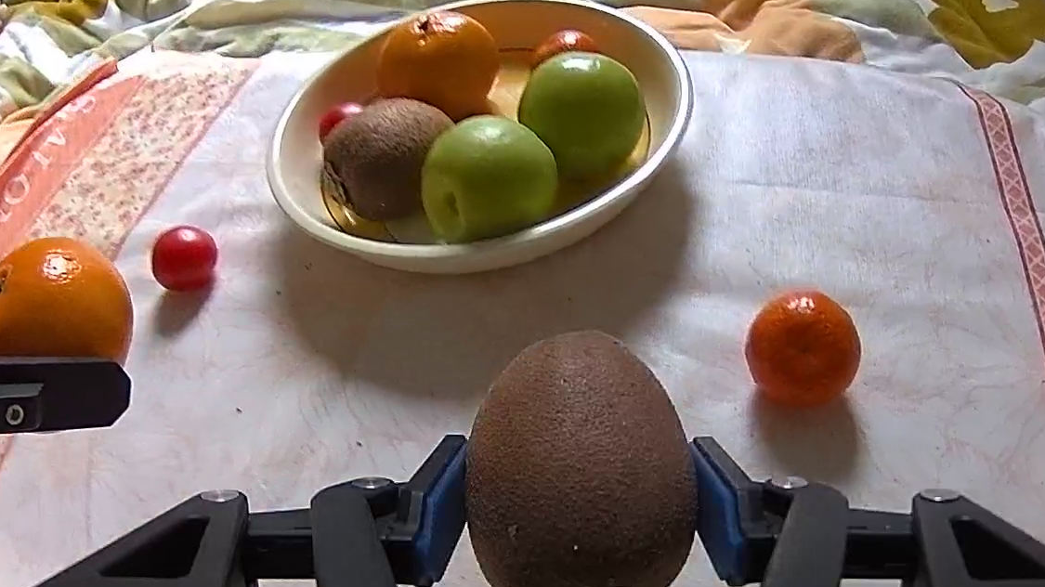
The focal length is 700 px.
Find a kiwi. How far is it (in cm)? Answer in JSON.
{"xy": [581, 474], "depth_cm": 11.0}
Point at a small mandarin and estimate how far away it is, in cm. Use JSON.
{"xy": [803, 346], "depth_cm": 22.0}
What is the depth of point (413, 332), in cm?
27.4
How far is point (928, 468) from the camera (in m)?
0.215
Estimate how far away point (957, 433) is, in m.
0.222
